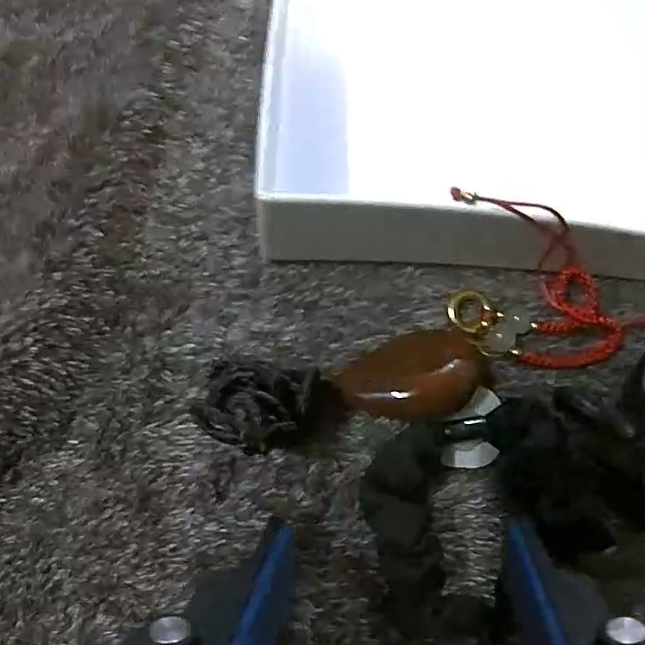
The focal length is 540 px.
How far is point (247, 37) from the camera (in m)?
0.15
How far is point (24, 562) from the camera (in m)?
0.11
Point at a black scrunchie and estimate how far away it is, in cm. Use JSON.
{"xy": [256, 407], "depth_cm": 12.2}
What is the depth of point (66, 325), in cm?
12.2
